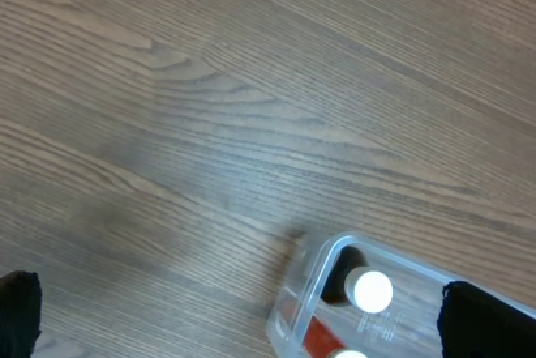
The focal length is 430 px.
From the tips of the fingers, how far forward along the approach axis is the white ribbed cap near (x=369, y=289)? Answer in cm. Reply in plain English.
Still 15.9 cm.
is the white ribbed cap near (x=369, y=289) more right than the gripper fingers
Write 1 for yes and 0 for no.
1
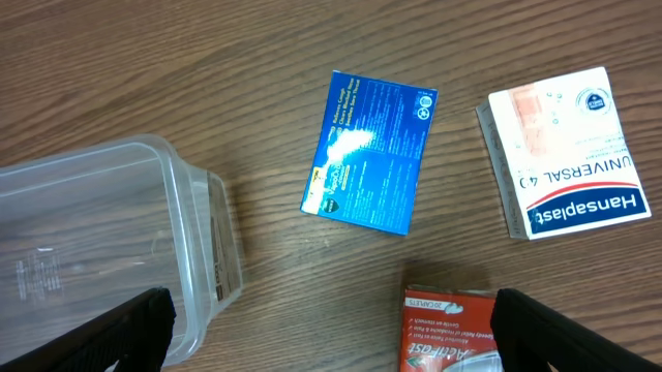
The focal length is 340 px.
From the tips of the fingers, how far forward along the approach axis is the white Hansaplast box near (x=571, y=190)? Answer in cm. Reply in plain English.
Still 13.3 cm.
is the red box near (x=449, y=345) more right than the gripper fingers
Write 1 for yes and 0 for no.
1
